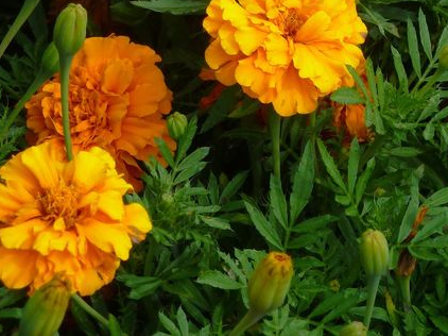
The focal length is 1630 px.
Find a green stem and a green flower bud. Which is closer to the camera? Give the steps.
Green stem: pixel (65, 102), depth ≈ 51.6 cm
Green flower bud: pixel (270, 283), depth ≈ 46.0 cm
Comparison: 46.0 < 51.6
Closer: green flower bud
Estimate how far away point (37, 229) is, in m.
0.483
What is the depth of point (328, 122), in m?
0.594
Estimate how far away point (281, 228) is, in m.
0.552
